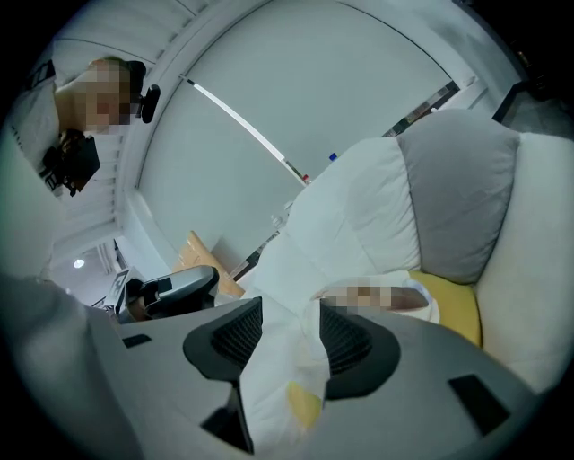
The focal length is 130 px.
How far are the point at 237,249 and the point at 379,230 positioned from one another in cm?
125.9

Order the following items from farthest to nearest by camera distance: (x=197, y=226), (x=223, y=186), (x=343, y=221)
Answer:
(x=197, y=226) → (x=223, y=186) → (x=343, y=221)

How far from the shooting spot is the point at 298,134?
2.834ft

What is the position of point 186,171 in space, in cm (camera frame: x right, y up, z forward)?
(-108.4, 64.6, 118.3)

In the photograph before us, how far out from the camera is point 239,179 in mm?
1073

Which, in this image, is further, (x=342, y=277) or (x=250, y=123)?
(x=250, y=123)

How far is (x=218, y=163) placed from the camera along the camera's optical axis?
1073 millimetres

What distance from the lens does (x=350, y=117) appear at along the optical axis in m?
0.740

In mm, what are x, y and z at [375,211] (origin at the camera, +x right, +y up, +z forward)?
(219, 48, 296)

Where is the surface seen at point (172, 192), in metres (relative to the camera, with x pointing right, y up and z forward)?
(-1.411, 0.470, 1.324)

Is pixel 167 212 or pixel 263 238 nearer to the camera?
pixel 263 238

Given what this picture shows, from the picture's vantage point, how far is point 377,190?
0.285 metres

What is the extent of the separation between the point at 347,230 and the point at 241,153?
106.1 centimetres

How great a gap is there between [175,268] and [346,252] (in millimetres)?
1857

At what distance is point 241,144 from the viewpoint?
975mm

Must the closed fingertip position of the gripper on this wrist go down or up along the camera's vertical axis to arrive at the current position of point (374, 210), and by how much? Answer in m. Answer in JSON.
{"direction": "up", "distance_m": 0.103}

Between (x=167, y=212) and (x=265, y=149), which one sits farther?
(x=167, y=212)

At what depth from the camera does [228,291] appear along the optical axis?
1.114 metres

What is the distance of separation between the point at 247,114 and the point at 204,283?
4.230 feet

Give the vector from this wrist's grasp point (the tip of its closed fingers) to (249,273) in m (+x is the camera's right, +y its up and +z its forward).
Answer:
(-0.386, -0.396, 1.238)

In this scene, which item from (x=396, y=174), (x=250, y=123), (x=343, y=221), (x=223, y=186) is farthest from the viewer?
(x=223, y=186)

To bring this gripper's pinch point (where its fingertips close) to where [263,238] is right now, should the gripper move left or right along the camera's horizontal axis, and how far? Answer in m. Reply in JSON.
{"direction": "left", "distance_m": 0.208}

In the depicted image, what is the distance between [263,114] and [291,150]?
40.0 centimetres

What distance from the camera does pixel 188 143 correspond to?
1.081m

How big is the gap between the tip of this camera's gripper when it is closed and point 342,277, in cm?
33.9

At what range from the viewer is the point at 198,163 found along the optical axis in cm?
112.2

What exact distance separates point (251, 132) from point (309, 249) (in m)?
1.050
